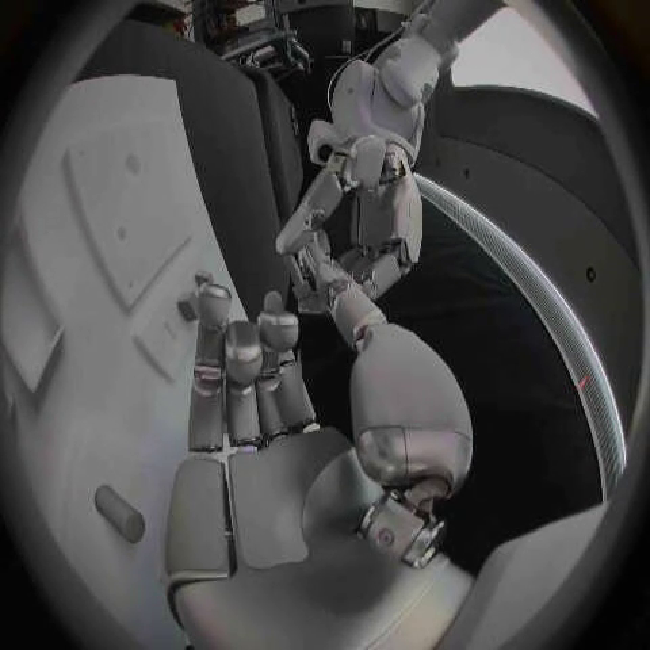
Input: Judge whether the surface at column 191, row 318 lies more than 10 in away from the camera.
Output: No
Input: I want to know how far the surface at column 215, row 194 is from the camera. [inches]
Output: The depth is 8.7 in.
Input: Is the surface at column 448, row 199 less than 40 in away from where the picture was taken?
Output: No
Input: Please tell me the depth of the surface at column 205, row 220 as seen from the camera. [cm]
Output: I'd say 19.6 cm.
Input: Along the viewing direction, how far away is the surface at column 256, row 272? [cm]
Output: About 37.6 cm from the camera.
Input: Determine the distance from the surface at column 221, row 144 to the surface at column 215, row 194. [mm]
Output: Approximately 87 mm.
